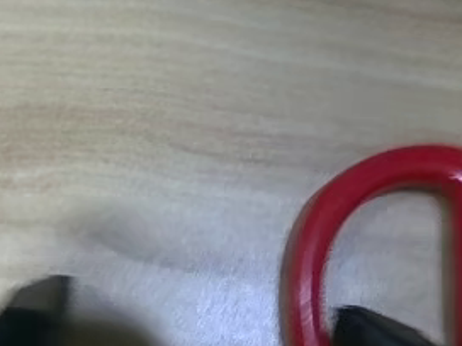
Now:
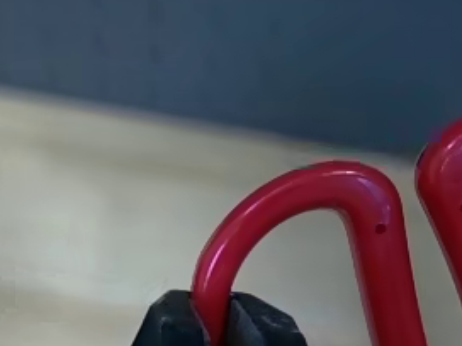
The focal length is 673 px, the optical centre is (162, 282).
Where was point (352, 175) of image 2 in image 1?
moved
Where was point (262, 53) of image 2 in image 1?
out of view
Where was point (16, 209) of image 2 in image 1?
out of view
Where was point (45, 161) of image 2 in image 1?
out of view
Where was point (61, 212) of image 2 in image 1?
out of view
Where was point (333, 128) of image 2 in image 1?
out of view
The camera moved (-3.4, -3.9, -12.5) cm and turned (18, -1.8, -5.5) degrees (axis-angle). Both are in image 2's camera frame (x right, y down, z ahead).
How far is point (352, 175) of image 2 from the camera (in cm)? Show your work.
Match in image 1: it moved, so can't triangulate
Depth ≈ 11.7 cm
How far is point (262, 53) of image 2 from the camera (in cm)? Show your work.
Match in image 1: out of view, so can't triangulate
Depth ≈ 29.1 cm
